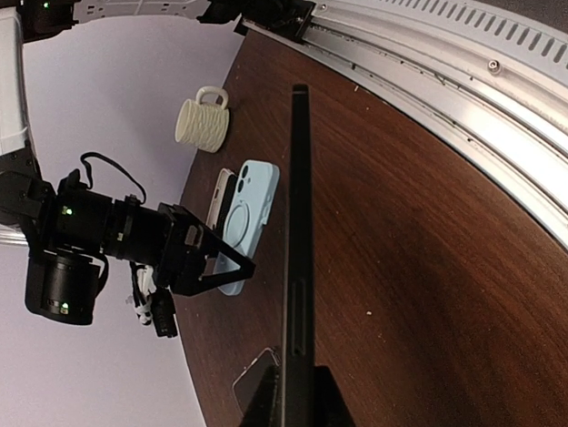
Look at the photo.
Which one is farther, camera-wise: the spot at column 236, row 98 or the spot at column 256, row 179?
the spot at column 236, row 98
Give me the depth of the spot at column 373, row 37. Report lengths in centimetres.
approximately 28.7 centimetres
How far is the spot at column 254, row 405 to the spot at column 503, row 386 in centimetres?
approximately 19.2 centimetres
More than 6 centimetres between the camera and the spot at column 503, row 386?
yes
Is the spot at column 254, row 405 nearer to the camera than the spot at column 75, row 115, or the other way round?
the spot at column 254, row 405
